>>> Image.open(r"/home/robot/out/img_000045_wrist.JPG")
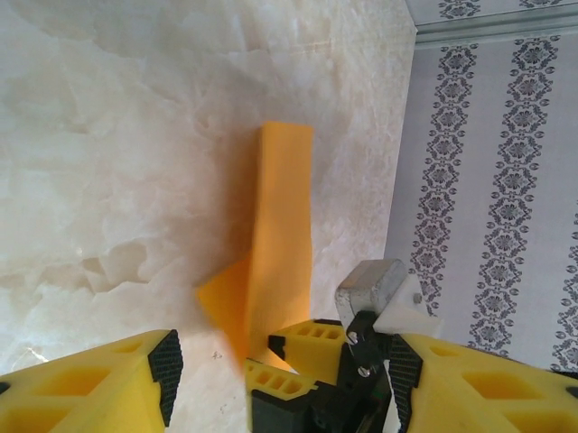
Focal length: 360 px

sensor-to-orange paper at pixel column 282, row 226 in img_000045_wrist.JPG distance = 297 mm.
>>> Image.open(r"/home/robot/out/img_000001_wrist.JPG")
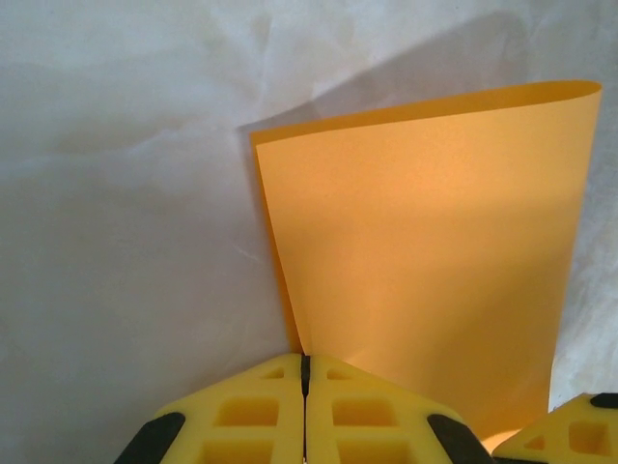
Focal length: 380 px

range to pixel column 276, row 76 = 77 mm.
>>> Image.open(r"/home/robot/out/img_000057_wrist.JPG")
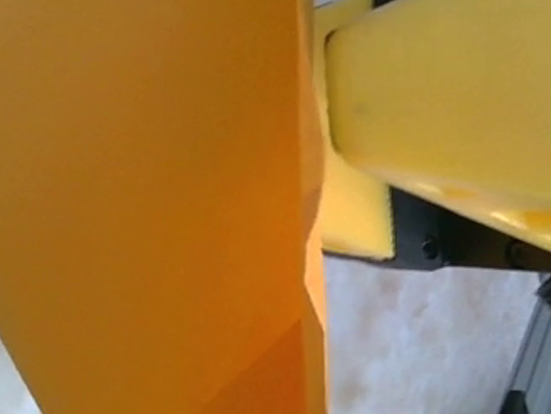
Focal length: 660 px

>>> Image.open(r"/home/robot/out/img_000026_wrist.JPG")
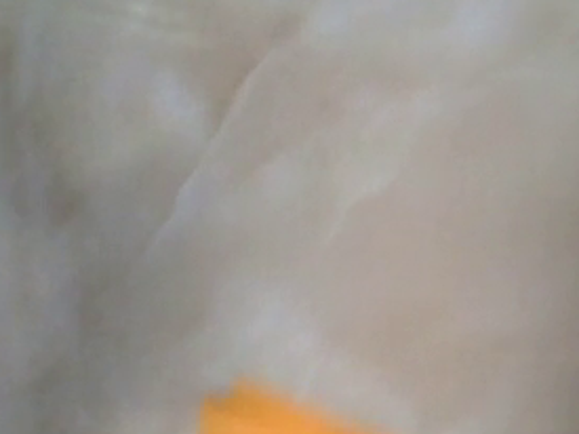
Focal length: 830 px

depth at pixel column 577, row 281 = 98 mm.
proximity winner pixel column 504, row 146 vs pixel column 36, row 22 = Pixel column 504, row 146.
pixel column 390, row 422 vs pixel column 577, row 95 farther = Pixel column 390, row 422.
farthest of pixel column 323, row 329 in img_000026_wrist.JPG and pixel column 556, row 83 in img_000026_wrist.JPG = Pixel column 323, row 329 in img_000026_wrist.JPG.
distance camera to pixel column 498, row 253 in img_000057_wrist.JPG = 147 mm.
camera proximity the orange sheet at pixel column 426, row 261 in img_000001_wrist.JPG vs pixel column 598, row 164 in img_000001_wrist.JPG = The orange sheet at pixel column 426, row 261 in img_000001_wrist.JPG.
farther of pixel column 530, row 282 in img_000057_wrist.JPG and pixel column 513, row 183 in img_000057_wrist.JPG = Pixel column 530, row 282 in img_000057_wrist.JPG.
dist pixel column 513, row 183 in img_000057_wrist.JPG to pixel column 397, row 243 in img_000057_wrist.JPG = 74 mm.
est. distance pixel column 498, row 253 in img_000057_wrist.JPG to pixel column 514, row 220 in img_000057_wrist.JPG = 69 mm.
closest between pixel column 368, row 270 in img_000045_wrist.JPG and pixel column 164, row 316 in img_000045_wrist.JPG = Pixel column 368, row 270 in img_000045_wrist.JPG.
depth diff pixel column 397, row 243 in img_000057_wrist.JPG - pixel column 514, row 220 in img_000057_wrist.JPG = 61 mm.
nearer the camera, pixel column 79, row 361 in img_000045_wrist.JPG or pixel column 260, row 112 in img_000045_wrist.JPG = Pixel column 79, row 361 in img_000045_wrist.JPG.
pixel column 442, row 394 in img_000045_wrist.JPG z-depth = 66 mm.
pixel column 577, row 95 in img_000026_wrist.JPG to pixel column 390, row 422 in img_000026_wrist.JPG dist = 58 mm.
